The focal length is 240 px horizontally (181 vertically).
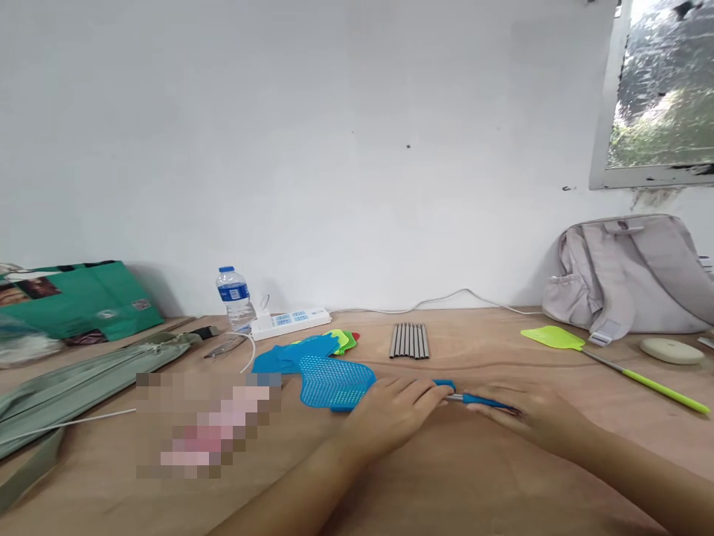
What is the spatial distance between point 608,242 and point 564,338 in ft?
1.131

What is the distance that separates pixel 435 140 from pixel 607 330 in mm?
684

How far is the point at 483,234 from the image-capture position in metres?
0.608

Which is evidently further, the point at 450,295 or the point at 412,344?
the point at 450,295

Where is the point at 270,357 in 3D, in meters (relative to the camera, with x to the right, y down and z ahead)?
(-0.177, 0.252, 0.541)

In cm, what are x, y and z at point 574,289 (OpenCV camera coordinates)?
(51.5, 6.6, 48.1)

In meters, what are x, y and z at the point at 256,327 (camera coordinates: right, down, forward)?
(-0.245, 0.199, 0.649)

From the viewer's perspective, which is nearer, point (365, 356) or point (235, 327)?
point (365, 356)

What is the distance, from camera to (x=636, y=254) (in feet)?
1.559

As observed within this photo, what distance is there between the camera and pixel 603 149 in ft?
1.744

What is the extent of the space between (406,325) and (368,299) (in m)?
0.164

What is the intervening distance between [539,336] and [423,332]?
0.265 metres

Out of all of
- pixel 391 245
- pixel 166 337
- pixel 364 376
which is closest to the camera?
pixel 364 376

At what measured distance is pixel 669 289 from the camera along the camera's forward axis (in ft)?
1.383

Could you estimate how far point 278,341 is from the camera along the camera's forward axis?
61.9cm

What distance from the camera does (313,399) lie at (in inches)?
12.60

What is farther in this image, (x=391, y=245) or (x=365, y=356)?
(x=391, y=245)

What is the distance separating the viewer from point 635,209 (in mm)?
529

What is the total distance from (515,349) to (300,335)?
497mm

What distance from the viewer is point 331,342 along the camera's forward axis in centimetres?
54.3

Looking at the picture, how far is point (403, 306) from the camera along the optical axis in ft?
2.329

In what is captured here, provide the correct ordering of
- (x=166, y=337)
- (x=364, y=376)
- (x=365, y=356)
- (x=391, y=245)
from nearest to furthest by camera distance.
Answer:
(x=364, y=376), (x=365, y=356), (x=391, y=245), (x=166, y=337)

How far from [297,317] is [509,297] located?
62.6 centimetres
